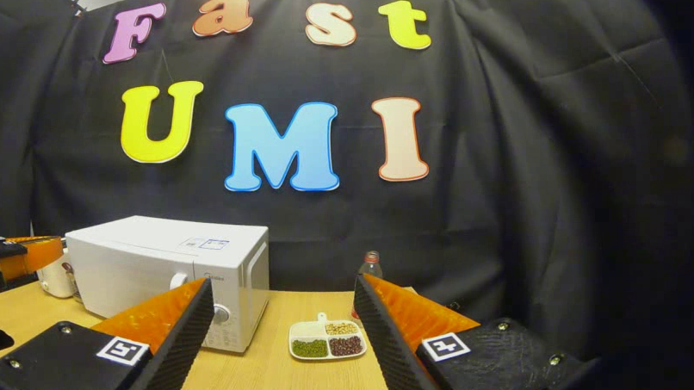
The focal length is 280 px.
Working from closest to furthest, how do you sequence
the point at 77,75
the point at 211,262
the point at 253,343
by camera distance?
the point at 211,262 → the point at 253,343 → the point at 77,75

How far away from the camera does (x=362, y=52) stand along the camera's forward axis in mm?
827

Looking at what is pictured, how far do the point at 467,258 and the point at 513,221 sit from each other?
8.06 inches

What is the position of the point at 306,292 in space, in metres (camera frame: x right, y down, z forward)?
(-0.112, 0.354, 0.828)

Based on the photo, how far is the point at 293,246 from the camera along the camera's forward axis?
819 mm

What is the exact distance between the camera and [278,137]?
0.797 meters

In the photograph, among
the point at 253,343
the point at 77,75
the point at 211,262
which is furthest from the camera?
the point at 77,75

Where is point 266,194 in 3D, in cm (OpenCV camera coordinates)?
(-24.0, -0.1, 80.3)

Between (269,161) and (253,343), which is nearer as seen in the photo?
(253,343)

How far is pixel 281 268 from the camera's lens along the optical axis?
0.816 metres

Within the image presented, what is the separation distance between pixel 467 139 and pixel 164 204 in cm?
103.3

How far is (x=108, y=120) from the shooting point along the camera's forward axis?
677mm

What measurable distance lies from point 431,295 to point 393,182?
1.514 feet

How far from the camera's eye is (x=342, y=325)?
22.61 inches

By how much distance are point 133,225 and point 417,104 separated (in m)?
0.938

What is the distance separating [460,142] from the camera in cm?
86.1

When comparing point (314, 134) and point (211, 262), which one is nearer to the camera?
point (211, 262)

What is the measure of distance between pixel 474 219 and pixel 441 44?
0.718 metres

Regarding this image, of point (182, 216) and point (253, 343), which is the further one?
point (182, 216)

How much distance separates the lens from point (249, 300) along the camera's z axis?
475 mm

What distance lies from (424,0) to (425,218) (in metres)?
0.992

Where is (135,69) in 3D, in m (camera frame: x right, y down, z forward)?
(-0.751, -0.518, 0.684)

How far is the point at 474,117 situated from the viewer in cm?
84.6
